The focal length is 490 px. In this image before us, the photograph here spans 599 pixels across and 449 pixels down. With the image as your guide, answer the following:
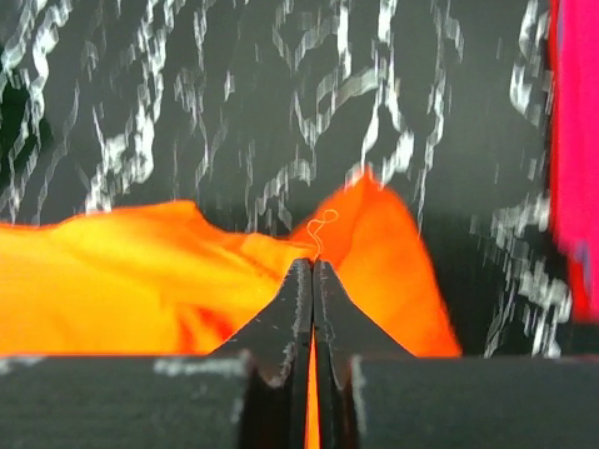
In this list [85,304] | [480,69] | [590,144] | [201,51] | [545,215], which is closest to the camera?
[590,144]

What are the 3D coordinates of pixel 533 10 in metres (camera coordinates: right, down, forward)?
(0.166, -0.152, 0.335)

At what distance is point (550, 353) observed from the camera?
283 mm

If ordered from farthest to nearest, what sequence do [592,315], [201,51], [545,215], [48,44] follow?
[48,44]
[201,51]
[545,215]
[592,315]

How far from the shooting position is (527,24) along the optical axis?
13.17 inches

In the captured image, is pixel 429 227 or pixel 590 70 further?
pixel 429 227

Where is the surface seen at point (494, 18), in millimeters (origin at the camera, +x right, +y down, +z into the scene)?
(141, -150, 344)

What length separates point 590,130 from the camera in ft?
0.848

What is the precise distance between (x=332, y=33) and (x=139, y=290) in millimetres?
246

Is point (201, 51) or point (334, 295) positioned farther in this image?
point (201, 51)

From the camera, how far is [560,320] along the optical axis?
0.285 meters

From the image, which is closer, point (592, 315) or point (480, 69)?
point (592, 315)

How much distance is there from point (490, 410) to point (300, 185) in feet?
1.090

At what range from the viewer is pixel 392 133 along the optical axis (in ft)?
1.142

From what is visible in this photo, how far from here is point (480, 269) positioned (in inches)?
12.07

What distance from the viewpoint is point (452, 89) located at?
1.119 feet

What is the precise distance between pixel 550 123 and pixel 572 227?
0.285 feet

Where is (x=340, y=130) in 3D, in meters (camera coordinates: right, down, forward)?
(0.031, -0.070, 0.362)

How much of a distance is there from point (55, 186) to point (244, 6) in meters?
0.230

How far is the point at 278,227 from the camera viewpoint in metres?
0.359

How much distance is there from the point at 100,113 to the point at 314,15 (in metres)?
0.210

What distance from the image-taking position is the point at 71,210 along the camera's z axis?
0.426 m

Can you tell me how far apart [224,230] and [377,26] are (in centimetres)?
19.6
